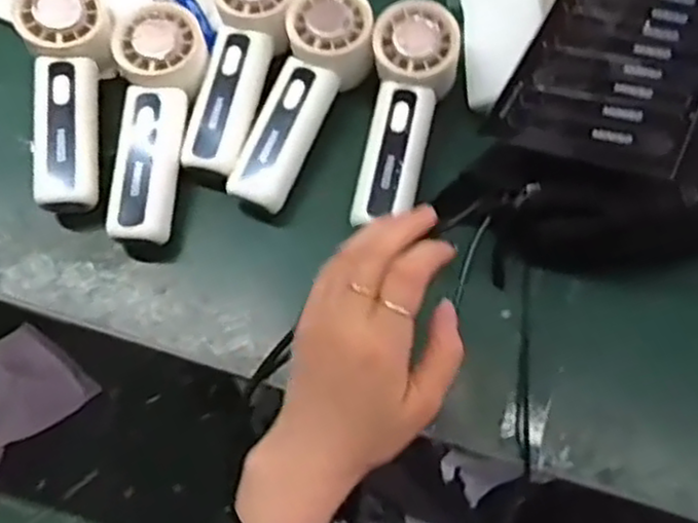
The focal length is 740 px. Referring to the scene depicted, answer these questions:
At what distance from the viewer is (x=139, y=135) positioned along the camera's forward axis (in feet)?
1.576

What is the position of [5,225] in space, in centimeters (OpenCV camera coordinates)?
(-22.3, -2.4, 50.5)

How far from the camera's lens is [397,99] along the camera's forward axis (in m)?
0.478

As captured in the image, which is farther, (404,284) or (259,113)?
(259,113)

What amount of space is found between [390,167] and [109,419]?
0.837 m

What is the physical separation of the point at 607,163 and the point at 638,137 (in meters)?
0.029

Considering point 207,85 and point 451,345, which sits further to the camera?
point 207,85

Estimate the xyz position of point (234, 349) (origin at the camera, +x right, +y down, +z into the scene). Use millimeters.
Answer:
(-69, 54, 467)

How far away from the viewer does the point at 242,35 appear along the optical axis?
49.4 centimetres

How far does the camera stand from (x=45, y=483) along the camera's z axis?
1132 millimetres

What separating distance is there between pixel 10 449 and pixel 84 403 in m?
0.116

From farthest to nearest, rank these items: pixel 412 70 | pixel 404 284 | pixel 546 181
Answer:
pixel 412 70 → pixel 546 181 → pixel 404 284

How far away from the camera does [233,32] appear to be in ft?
1.635

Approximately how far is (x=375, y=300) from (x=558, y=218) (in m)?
0.148

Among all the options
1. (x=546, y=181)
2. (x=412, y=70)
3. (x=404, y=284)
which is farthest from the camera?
(x=412, y=70)

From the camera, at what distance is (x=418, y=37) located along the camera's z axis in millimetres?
481

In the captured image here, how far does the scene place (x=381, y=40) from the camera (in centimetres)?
48.6

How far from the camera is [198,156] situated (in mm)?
489

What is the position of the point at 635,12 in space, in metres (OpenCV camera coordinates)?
(0.185, -0.160, 0.454)

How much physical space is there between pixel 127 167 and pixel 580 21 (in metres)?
0.303

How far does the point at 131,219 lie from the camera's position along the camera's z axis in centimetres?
47.4

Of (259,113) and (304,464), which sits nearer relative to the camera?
(304,464)

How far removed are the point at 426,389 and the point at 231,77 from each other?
25.7 centimetres
